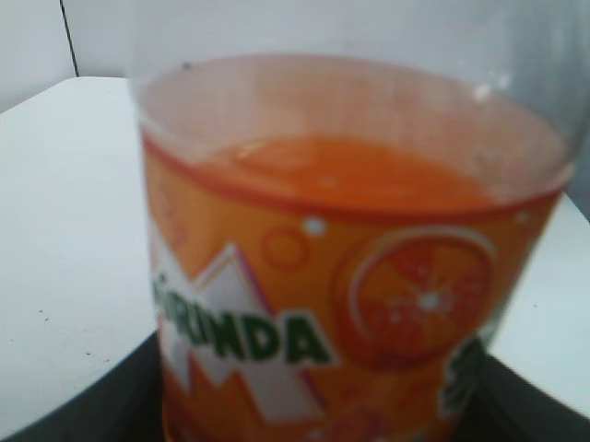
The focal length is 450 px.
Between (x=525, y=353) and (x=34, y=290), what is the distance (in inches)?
10.84

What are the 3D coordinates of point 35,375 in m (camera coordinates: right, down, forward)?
(-0.123, 0.080, 0.216)

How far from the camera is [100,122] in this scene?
1.613 ft

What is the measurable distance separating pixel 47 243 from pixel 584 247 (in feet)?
1.215

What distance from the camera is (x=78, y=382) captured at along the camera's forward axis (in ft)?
0.702

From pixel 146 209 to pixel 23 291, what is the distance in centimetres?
9.9

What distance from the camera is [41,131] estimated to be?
0.465 m

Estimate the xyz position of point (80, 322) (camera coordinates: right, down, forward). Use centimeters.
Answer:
(-11.5, 6.3, 24.5)

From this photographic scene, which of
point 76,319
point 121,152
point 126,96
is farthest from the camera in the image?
point 126,96

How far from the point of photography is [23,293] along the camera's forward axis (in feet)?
0.861

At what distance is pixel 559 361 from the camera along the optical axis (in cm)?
23.7

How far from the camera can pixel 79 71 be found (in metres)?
0.651

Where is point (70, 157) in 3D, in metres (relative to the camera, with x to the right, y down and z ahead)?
(-0.204, -0.045, 0.416)

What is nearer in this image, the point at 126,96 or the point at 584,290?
the point at 584,290

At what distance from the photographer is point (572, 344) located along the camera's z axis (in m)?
0.247

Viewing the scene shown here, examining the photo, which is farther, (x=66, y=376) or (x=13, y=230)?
(x=13, y=230)

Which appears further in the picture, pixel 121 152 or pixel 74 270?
pixel 121 152

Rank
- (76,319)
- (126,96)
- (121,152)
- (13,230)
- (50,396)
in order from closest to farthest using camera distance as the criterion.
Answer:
(50,396)
(76,319)
(13,230)
(121,152)
(126,96)

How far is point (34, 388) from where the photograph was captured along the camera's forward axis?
21.0 centimetres

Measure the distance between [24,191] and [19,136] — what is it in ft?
0.390

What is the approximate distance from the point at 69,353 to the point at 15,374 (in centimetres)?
2.4

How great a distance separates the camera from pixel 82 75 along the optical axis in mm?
653

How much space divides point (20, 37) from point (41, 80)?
0.187ft
